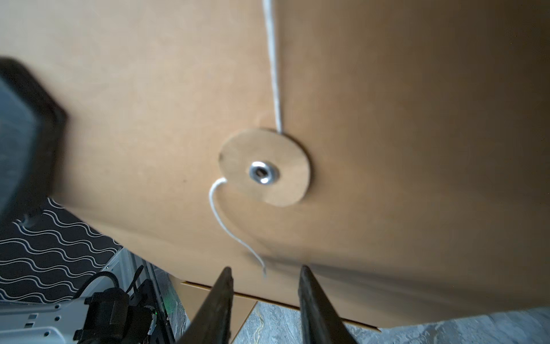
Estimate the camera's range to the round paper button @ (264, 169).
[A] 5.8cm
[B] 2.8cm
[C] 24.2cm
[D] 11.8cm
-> [A] 5.8cm
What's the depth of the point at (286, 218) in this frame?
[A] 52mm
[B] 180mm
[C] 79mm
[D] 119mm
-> [C] 79mm
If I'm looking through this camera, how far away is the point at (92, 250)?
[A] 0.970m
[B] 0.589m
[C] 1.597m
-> [B] 0.589m
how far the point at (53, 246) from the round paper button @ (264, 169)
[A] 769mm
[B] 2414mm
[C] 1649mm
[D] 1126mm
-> [A] 769mm
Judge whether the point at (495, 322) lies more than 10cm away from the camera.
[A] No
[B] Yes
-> [B] Yes
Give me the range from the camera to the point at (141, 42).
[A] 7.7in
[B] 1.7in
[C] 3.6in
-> [B] 1.7in
